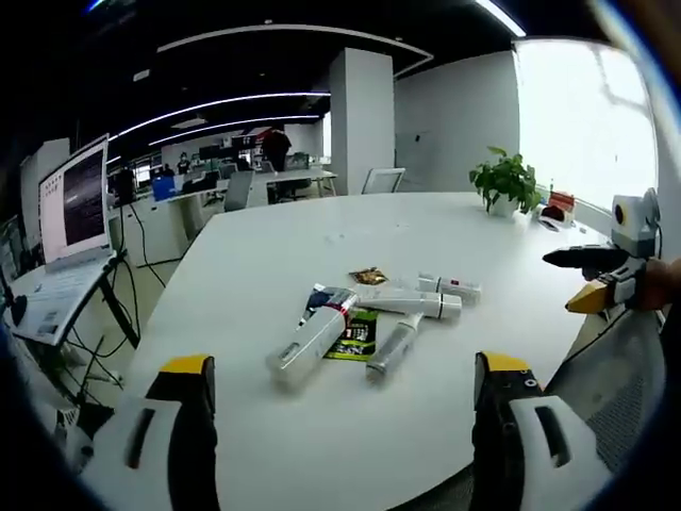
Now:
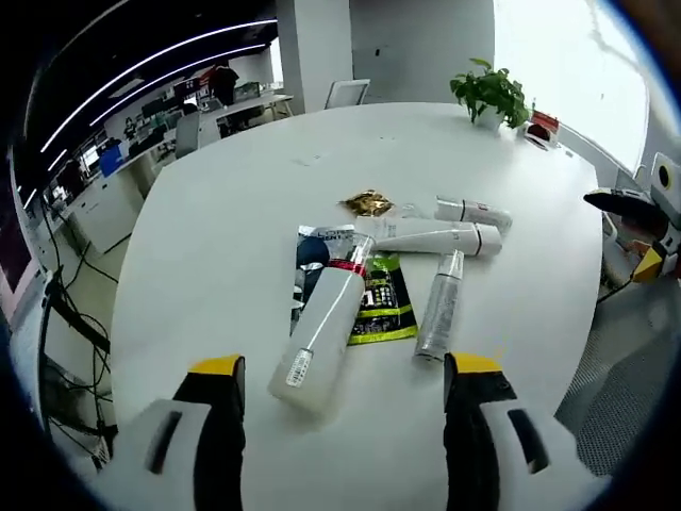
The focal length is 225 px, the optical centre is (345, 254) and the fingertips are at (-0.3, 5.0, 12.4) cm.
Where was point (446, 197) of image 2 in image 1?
[426, 275]
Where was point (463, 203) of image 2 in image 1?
[438, 280]
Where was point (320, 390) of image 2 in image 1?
[298, 371]
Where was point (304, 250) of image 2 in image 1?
[315, 299]
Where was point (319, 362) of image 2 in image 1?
[303, 355]
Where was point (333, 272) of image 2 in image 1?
[327, 309]
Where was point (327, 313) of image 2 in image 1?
[317, 333]
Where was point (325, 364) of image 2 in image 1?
[306, 358]
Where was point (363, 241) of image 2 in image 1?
[352, 296]
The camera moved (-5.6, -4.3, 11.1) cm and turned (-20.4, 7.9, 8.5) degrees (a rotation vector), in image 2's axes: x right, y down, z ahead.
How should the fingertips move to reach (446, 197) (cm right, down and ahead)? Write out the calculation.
Same point in image 1: (426, 275)
Lens distortion: too large to triangulate
Depth by eye ≈ 29.6 cm
Right of the camera ≈ 14.6 cm
Down from the camera ≈ -8.3 cm
Offset = (right, down, depth) - fingertips = (14.6, -8.3, 29.6) - (-0.3, 5.0, 12.4) = (14.9, -13.3, 17.2) cm
Would closing now pinch that exact spot? no
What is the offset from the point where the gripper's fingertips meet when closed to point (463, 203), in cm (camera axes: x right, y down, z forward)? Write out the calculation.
Same point in image 1: (438, 280)
Lens distortion: too large to triangulate
Depth by eye ≈ 28.2 cm
Right of the camera ≈ 16.6 cm
Down from the camera ≈ -7.2 cm
Offset = (right, down, depth) - fingertips = (16.6, -7.2, 28.2) - (-0.3, 5.0, 12.4) = (16.9, -12.2, 15.8) cm
Would closing now pinch that exact spot? no
